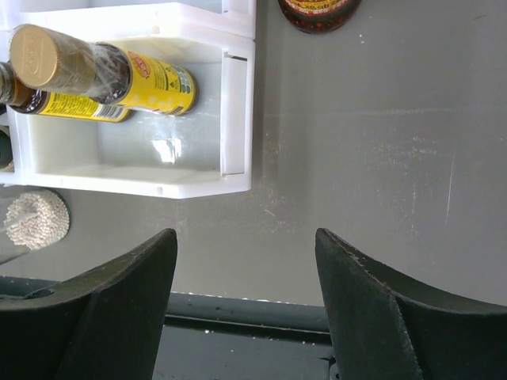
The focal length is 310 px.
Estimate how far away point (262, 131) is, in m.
0.282
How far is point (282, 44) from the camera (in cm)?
26.5
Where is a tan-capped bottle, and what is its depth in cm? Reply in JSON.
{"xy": [51, 61], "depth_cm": 14.3}
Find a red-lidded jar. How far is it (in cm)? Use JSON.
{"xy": [314, 16], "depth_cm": 21.9}
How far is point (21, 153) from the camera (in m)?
0.251
